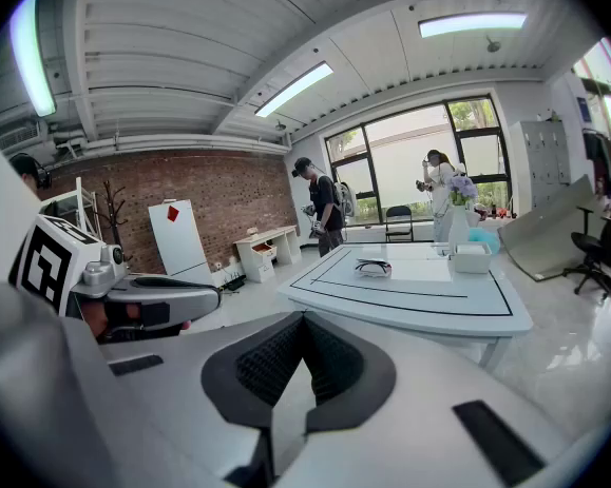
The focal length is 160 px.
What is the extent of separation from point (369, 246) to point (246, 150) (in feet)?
10.742

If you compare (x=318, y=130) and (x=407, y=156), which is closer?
(x=407, y=156)

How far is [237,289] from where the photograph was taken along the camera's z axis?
2.598 m

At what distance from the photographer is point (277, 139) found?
11.716 feet

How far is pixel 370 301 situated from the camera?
442mm

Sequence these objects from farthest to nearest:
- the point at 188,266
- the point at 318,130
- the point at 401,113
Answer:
the point at 318,130, the point at 401,113, the point at 188,266

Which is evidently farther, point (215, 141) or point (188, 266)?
point (215, 141)

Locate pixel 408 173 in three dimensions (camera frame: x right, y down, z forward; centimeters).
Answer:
(199.3, -134.6, 261.2)

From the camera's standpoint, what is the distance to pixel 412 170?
2.554 meters

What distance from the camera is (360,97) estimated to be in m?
2.216

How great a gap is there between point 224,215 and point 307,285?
2717 millimetres

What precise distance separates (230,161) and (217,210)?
1.041m

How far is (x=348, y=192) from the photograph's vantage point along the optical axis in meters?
1.725

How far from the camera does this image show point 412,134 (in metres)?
2.318

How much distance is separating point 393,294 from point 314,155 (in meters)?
3.686

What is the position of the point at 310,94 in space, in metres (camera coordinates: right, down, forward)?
(0.085, -2.432, 2.015)

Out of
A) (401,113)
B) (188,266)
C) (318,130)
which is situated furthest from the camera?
(318,130)

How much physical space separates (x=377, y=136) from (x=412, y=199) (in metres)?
1.462

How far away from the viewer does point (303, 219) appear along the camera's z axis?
416.4cm

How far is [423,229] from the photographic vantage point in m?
2.582

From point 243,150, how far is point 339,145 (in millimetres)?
2114

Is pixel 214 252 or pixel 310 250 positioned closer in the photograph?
pixel 214 252

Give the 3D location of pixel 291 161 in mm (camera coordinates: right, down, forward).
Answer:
(-353, -2106, 3814)
